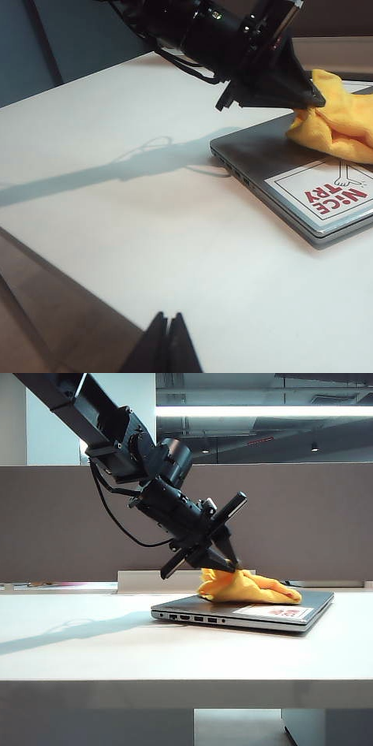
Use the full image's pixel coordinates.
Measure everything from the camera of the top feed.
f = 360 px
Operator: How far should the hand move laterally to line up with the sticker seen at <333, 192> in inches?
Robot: 5.0 in to the right
